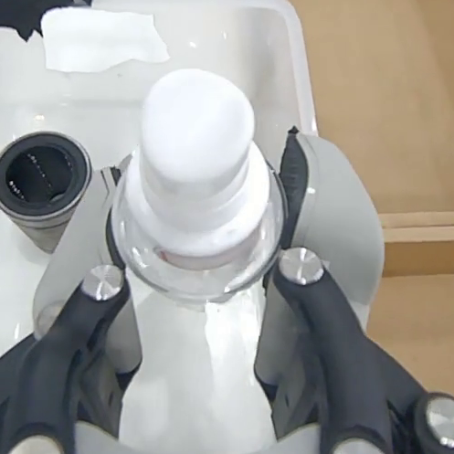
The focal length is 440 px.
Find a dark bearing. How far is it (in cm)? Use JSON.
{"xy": [40, 175], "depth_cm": 26.1}
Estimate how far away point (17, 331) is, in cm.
25.8
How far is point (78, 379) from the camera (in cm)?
7.1
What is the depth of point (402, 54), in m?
0.367
